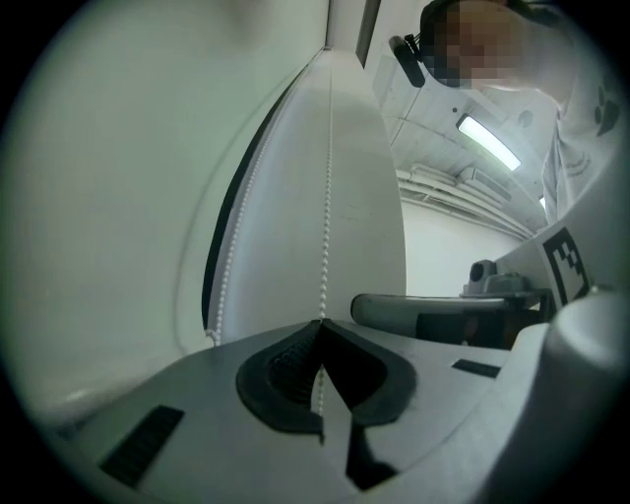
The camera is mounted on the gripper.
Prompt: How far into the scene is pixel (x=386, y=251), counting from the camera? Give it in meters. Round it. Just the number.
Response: 0.17

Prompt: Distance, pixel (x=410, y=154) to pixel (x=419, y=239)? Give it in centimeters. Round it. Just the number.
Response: 113

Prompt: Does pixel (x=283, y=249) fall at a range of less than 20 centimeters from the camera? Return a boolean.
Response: true

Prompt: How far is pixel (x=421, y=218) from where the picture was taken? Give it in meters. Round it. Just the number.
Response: 1.88

